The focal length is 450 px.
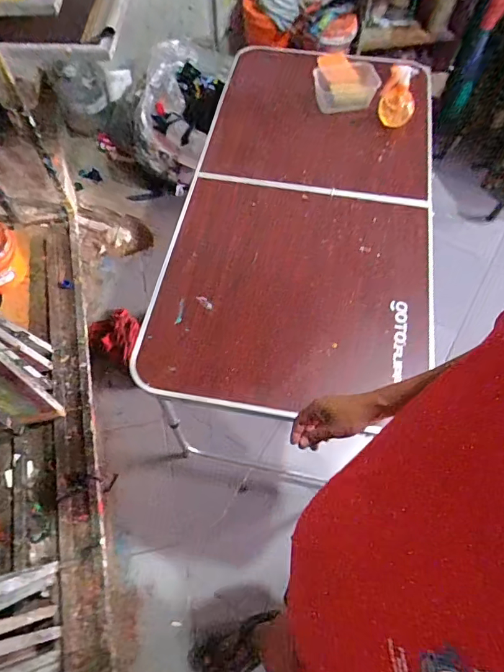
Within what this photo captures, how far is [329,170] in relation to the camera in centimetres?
134.6

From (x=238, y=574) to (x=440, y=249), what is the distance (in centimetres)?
151.4

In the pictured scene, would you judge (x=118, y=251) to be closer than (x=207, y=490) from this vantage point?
No

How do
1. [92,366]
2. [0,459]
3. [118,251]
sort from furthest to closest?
[118,251], [92,366], [0,459]

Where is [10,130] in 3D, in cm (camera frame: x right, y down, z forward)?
(-103.2, -87.8, 192.9)

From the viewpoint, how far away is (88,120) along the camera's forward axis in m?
2.181

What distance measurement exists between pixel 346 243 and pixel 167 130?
3.623 ft

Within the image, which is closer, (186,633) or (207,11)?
(186,633)

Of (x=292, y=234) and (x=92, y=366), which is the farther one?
(x=92, y=366)

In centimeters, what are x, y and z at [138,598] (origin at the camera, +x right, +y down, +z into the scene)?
(-31.9, 73.4, 126.4)

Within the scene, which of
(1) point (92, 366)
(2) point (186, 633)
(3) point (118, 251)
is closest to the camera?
(2) point (186, 633)

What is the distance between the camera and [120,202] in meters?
2.053

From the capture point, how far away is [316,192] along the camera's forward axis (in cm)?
110.8

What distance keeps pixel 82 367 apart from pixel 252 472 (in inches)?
25.76

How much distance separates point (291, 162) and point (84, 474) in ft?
3.638

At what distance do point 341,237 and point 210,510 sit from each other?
2.966 feet

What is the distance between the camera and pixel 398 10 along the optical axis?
5.823 feet

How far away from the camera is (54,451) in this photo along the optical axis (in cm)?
132.5

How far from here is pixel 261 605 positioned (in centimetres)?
129.9

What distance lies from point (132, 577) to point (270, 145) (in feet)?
4.263

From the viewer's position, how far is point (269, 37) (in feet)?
6.622

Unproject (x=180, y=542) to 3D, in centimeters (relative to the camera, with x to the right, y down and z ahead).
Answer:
(-21.3, 61.7, 135.1)

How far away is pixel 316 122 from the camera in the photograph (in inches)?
50.30
